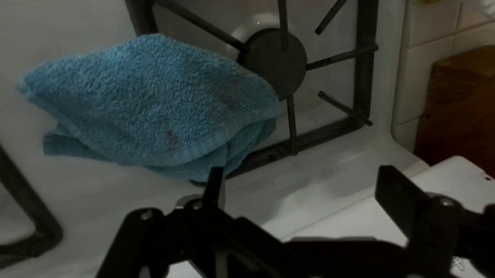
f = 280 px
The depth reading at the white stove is 39.7 cm.
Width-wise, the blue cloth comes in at 13.0 cm.
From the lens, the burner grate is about 38.0 cm away.
